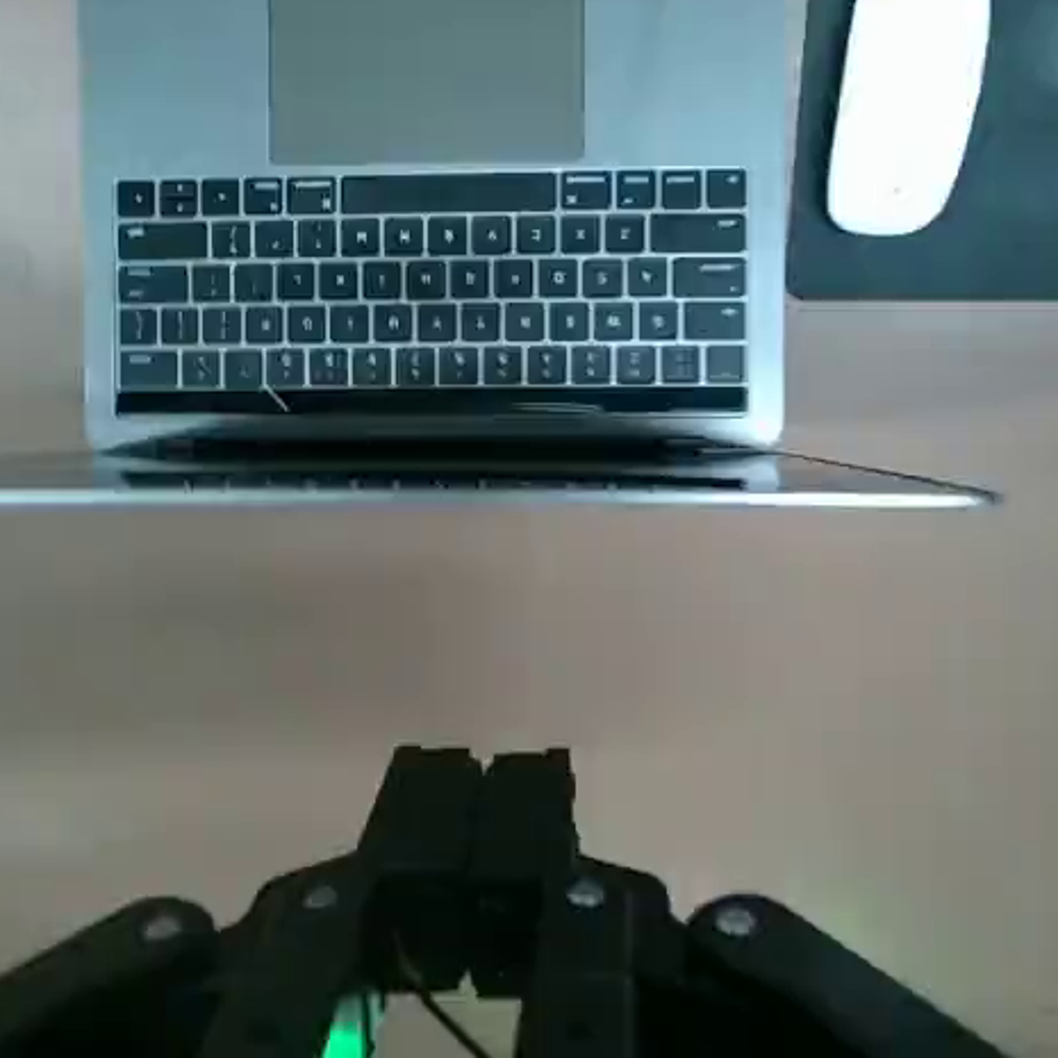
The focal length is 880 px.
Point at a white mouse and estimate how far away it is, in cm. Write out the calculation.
Position in the image: (922, 17)
Edge pixels: (843, 88), (976, 110)
Size in the image = √((976 − 843)² + (110 − 88)²) = 135 px
Physical size ≈ 5.8 cm
Distance = focal length × physical size ÷ size in the image = 880 × 5.8 ÷ 135 = 37.8 cm
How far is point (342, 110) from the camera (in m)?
0.375
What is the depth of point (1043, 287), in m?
0.426
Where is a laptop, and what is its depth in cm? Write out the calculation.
Position in the image: (406, 203)
Edge pixels: (87, 208), (783, 208)
Size in the image = 783 − 87 = 696 px
Physical size ≈ 30.4 cm
Distance = focal length × physical size ÷ size in the image = 880 × 30.4 ÷ 696 = 38.4 cm
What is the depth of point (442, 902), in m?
0.111
